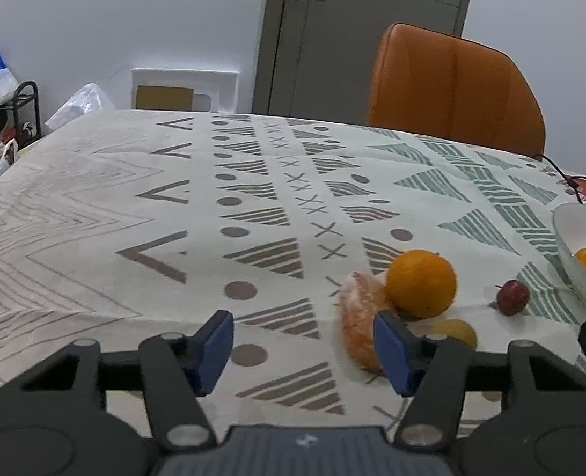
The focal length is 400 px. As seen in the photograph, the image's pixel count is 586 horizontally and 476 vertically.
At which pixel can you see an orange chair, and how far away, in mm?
(455, 91), 772 mm

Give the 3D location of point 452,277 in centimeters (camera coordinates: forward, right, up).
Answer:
(21.7, 9.2, -2.3)

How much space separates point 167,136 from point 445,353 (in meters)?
0.374

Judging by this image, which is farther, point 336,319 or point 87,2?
point 87,2

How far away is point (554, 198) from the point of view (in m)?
0.424

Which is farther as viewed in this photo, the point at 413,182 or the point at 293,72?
the point at 293,72

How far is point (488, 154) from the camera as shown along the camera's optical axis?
0.517 m

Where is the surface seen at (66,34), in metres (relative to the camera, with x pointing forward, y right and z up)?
(1.317, -0.958, 0.840)

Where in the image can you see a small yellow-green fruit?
(458, 331)

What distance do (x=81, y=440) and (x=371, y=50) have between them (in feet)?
5.717

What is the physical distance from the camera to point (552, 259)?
297mm

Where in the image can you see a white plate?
[573,252]

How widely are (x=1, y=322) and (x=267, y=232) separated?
0.177m

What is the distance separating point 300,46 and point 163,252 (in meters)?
1.503

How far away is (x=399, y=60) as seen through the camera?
673 mm

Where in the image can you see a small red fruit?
[512,296]

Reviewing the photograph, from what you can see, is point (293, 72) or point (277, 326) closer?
point (277, 326)

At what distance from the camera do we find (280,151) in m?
0.394

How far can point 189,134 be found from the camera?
409mm

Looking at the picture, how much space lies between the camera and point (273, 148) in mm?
399

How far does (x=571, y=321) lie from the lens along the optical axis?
0.759 ft
